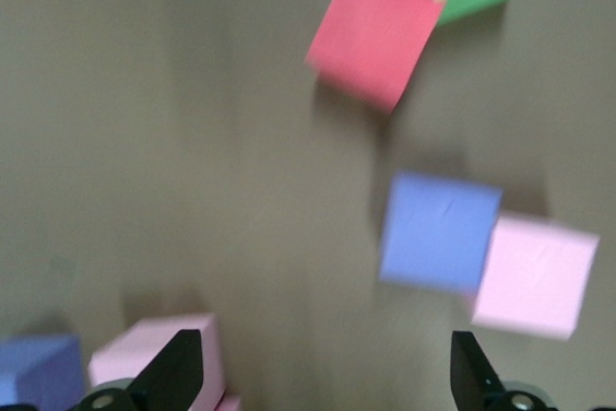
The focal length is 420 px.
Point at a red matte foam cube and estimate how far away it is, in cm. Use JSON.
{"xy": [382, 14], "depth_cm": 24.0}
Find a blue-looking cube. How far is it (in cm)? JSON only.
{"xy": [440, 218], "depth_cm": 25.0}
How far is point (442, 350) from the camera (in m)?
0.320
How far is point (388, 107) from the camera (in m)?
0.303
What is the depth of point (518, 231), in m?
0.248
